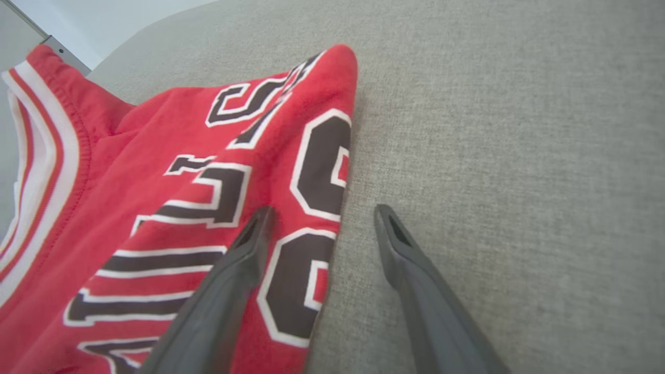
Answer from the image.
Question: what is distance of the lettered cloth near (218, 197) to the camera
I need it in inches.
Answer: 3.8 inches

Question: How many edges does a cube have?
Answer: Twelve edges

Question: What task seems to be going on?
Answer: The gripper seems to be about to grasp or fold a red garment.

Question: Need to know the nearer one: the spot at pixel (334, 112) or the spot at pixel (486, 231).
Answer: the spot at pixel (486, 231)

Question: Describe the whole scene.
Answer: A red garment with black, white-edged lettering and a striped trim lies on a grey fabric surface. Two dark gripper fingers reach in from the bottom, near the edge of the garment. A pale area shows at the top left.

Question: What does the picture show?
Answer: It shows a close view of a red lettered garment on grey fabric, with two dark gripper fingers in front.

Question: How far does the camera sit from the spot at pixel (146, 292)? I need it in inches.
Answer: 3.7 inches

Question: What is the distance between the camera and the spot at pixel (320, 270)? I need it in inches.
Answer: 3.8 inches

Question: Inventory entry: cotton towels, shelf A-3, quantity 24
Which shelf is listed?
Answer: The listed shelf is A-3.

